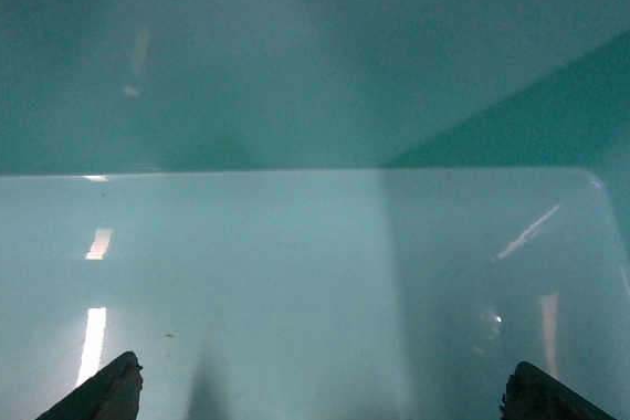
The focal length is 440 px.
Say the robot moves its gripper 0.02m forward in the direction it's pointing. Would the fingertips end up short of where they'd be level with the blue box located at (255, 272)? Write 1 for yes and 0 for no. 1
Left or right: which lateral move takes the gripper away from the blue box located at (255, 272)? right
